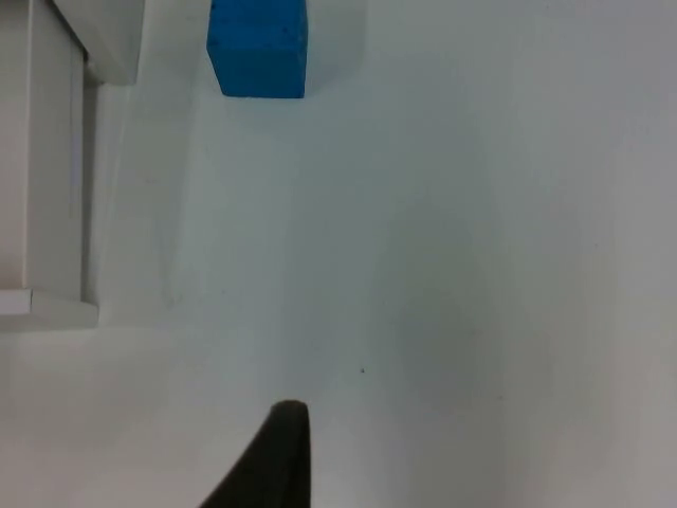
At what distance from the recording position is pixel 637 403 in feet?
1.124

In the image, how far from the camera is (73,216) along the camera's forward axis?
0.356 meters

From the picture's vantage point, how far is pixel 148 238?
0.376 meters

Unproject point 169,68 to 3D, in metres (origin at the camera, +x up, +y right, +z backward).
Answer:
(0.129, -0.105, -0.409)

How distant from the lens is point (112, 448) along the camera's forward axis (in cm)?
34.2

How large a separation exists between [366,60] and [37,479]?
12.03 inches

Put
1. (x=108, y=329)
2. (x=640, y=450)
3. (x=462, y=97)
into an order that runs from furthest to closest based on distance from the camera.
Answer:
1. (x=462, y=97)
2. (x=108, y=329)
3. (x=640, y=450)

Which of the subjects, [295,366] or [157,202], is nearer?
[295,366]

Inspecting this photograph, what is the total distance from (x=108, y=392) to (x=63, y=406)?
0.079 feet

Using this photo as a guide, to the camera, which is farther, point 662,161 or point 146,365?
point 662,161

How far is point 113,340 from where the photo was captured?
359 mm

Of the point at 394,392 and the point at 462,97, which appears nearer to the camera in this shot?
the point at 394,392

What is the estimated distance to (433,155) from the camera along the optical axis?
388 millimetres

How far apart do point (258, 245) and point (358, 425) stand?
117 mm

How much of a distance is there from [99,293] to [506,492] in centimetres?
24.5

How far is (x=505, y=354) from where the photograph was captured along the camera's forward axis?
352mm

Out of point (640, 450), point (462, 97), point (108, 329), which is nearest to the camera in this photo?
point (640, 450)

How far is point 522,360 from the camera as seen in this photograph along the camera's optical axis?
35.1cm

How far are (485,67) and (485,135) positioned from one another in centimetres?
4.8

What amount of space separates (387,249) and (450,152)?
7.2 cm

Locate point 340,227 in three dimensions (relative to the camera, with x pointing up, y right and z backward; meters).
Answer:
(0.027, 0.002, -0.376)

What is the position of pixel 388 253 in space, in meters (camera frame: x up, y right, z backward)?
(0.011, 0.030, -0.370)

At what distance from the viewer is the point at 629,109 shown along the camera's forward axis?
393mm
